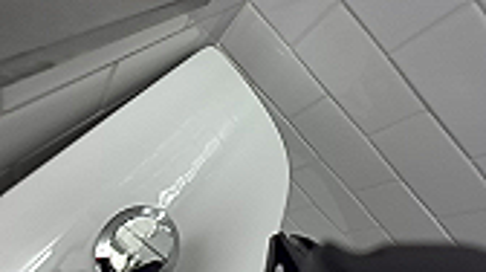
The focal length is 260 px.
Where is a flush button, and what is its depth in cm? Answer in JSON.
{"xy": [137, 244], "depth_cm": 20.0}
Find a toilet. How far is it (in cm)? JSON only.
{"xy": [183, 157], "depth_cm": 25.1}
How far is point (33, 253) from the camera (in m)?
0.165
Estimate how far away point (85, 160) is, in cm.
20.4
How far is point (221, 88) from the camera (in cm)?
31.7
